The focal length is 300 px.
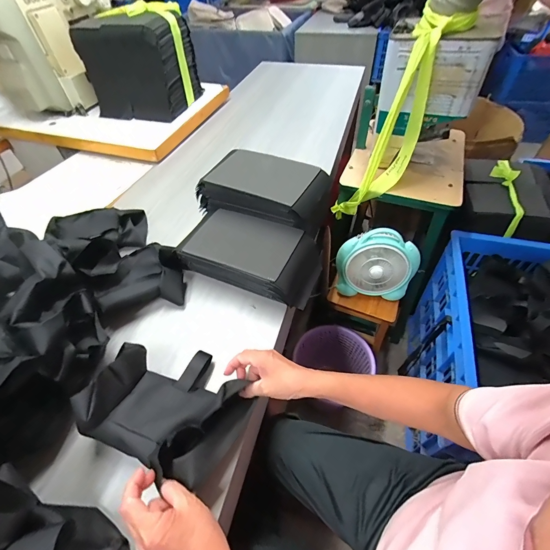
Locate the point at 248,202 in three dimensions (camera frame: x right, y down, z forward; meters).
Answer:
(-0.057, -0.155, 0.641)

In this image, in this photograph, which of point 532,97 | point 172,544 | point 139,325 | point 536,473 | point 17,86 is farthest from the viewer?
point 532,97

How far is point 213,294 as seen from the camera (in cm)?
66.6

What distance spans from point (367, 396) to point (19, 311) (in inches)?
20.74

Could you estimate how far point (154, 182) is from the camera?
95.3 centimetres

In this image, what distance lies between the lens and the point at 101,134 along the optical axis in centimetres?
114.5

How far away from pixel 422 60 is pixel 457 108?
148mm

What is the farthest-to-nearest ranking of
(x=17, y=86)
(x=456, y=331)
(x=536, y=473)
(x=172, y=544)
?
(x=17, y=86), (x=456, y=331), (x=172, y=544), (x=536, y=473)

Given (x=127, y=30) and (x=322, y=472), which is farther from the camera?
(x=127, y=30)

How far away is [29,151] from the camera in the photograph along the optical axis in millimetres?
1224

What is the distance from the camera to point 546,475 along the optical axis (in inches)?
8.40

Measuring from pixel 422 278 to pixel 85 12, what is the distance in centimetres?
159.1

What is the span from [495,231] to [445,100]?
1.481ft

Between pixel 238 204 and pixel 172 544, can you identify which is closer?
pixel 172 544

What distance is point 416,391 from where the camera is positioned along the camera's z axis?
42.4cm

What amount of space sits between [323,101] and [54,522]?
138.0 cm

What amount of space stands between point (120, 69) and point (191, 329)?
0.94m

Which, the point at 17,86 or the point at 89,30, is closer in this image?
the point at 89,30

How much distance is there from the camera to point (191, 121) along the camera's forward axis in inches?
44.30

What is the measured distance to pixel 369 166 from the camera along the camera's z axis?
2.658ft

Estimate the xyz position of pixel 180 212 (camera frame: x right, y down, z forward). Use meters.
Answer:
(-0.259, -0.172, 0.817)

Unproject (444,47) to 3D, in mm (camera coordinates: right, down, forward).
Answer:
(372, -501, 658)

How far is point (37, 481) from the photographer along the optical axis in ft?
1.47
